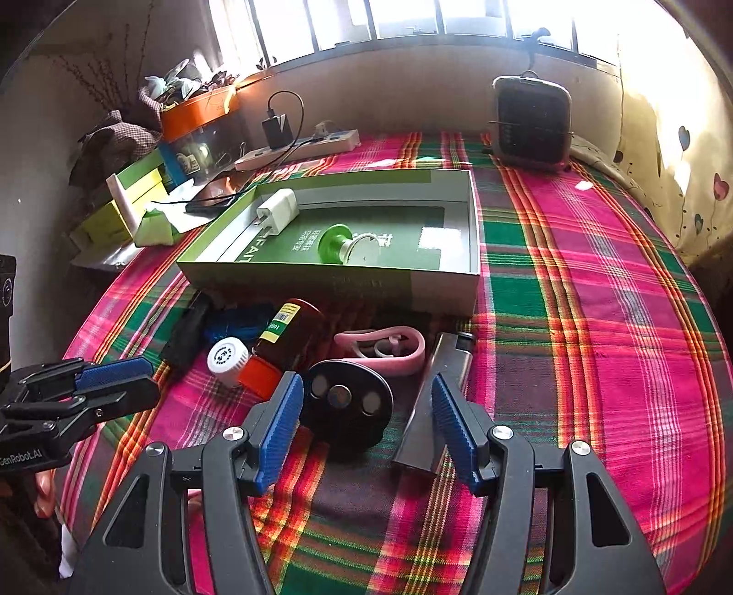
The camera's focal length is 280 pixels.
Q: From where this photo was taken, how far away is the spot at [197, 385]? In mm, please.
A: approximately 163 mm
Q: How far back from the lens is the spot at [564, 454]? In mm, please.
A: approximately 63 mm
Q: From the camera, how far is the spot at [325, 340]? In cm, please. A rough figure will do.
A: approximately 17 cm
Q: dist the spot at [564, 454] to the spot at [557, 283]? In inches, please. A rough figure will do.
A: approximately 6 in
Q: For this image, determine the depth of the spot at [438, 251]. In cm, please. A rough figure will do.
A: approximately 21 cm
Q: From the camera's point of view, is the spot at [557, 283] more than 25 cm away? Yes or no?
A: no
